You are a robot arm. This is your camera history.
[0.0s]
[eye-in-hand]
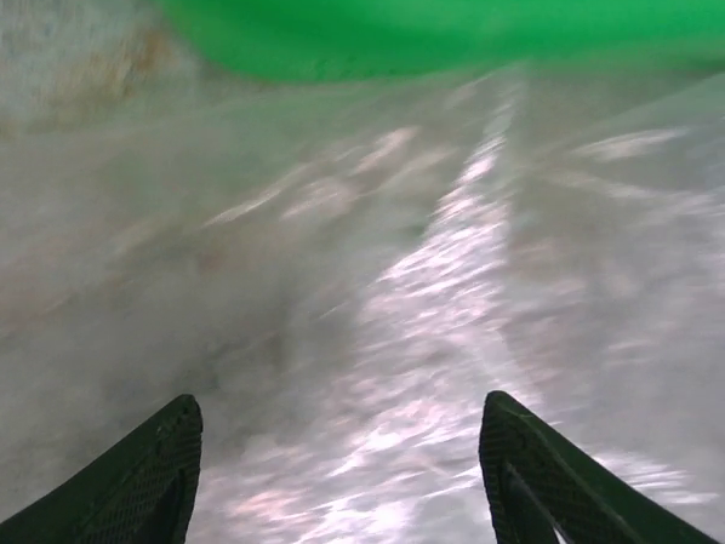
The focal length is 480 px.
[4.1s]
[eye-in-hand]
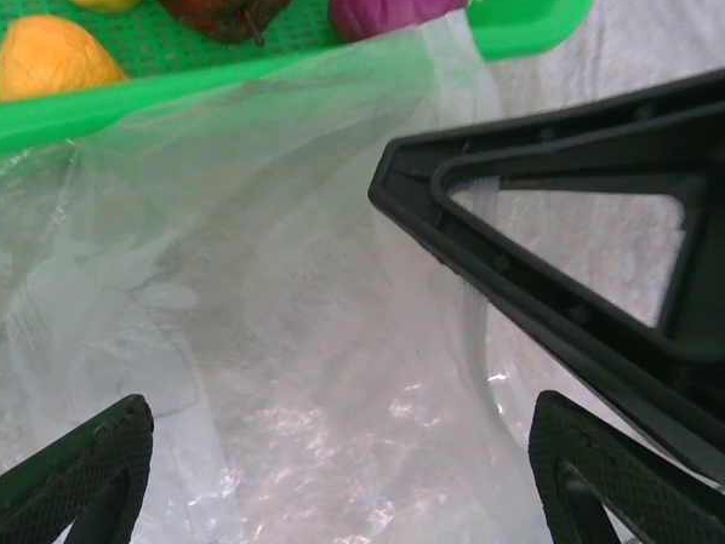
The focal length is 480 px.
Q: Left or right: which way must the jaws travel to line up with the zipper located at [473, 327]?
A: To center on the zipper located at [473, 327], the arm must translate right.
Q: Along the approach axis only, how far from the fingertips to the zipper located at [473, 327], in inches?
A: Counting only the direction the gripper points, the zipper located at [473, 327] is ahead of the jaw tips by 6.2 inches.
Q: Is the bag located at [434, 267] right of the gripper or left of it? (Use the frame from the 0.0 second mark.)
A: Measured against the claw, the bag located at [434, 267] lies right.
